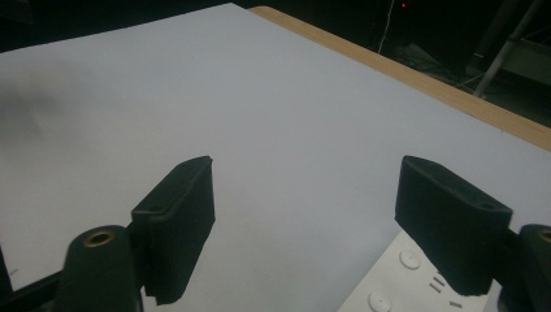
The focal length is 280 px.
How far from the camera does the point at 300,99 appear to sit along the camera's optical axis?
382mm

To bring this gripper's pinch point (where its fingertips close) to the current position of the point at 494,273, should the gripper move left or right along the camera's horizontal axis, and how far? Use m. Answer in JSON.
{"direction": "right", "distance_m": 0.045}

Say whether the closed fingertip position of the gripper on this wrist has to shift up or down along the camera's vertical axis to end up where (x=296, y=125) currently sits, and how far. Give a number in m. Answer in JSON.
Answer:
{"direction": "up", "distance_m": 0.046}

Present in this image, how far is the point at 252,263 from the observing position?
22.4 centimetres

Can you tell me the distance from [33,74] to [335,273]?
477 millimetres

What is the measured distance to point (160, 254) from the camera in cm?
6.5

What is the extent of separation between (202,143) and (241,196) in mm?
87

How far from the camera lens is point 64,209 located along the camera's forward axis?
0.250 m

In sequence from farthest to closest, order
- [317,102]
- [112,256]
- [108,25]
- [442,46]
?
[442,46] → [108,25] → [317,102] → [112,256]

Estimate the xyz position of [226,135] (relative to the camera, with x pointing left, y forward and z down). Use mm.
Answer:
(55, 328, -24)

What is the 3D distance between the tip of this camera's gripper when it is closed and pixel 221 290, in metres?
0.141

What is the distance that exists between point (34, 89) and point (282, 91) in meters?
0.333

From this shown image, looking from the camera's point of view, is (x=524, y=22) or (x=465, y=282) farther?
(x=524, y=22)

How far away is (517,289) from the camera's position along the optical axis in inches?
2.39

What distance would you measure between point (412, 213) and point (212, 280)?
0.561 ft

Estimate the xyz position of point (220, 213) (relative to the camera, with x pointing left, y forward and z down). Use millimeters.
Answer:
(49, 255, 52)

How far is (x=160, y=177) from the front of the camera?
11.07 inches

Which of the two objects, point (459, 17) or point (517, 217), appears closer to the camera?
point (517, 217)

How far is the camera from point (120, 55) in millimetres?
449

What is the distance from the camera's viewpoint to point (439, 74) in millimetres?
1626

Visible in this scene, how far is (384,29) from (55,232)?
1774 mm

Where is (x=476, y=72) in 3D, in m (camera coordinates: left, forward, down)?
(-1.084, 1.502, -0.454)

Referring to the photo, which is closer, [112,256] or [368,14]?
[112,256]

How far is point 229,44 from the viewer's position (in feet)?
1.609

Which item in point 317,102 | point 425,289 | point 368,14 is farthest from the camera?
point 368,14

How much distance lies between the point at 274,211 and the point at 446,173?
187 mm

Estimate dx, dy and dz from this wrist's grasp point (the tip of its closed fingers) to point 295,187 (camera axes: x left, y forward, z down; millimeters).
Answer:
(-12, 166, 22)
